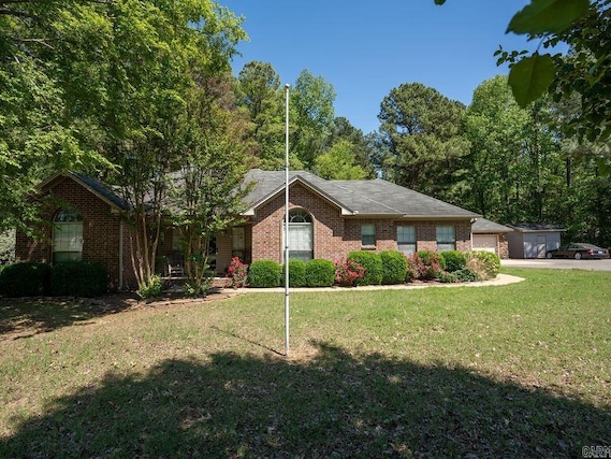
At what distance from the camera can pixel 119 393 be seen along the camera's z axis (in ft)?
16.2

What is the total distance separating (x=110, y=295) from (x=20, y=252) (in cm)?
402

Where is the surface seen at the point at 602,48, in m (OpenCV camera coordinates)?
(1.93, -1.17, 2.41)

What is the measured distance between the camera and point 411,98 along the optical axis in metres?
42.2

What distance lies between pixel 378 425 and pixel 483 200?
135ft

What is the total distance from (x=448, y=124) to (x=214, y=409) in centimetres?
4127

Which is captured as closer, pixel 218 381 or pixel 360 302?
pixel 218 381

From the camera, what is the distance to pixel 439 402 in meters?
4.57

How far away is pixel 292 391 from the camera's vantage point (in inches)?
194

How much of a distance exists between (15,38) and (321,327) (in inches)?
361

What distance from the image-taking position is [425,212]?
18.2 meters

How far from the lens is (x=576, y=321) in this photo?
328 inches

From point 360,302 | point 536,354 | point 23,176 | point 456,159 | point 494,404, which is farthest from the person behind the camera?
point 456,159

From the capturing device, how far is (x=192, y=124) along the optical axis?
11.1 meters

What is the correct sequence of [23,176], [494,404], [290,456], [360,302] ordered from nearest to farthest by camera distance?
[290,456] < [494,404] < [23,176] < [360,302]

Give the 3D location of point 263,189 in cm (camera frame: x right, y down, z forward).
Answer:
(-191, -182, 1707)

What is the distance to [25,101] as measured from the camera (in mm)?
6786

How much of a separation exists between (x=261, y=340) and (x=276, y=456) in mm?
3765

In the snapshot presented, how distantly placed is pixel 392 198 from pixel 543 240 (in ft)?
72.3

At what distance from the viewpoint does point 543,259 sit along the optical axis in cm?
3215

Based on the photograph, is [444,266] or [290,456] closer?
[290,456]

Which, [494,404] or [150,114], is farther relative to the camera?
[150,114]

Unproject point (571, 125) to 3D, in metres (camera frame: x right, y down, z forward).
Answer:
(2.09, -0.82, 2.92)
